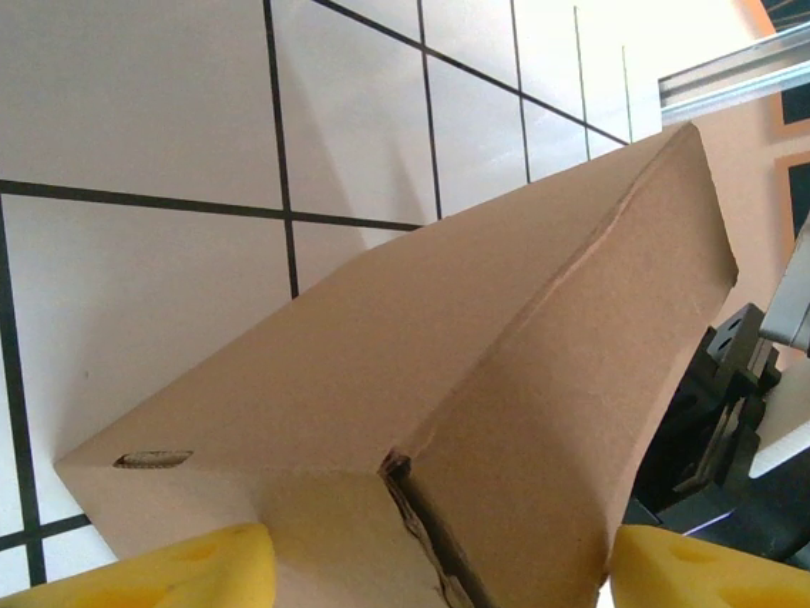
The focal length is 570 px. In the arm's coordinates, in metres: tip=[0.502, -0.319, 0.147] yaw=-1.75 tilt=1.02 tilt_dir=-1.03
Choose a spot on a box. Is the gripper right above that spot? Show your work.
Box: at (450, 370)
Spot straight below the gripper: (440, 549)
Offset right in the image ~ -0.008 m
Offset up in the image ~ 0.029 m
Image right, in the arm's axes = (cos(yaw), sin(yaw)) = (cos(-1.75), sin(-1.75)) = (-0.178, -0.984)
Image up, in the arm's axes = (-sin(yaw), cos(yaw)) = (0.984, -0.178)
Move = offset right * image right + offset up * image up = -0.008 * (-0.178, -0.984) + 0.029 * (0.984, -0.178) = (0.030, 0.003) m
Goal = tip + move = (0.502, -0.319) + (0.030, 0.003) = (0.532, -0.316) m
Length of the move = sqrt(0.030**2 + 0.003**2) = 0.030 m
Lined up (within 0.02 m)? 0.030 >= 0.02, so no
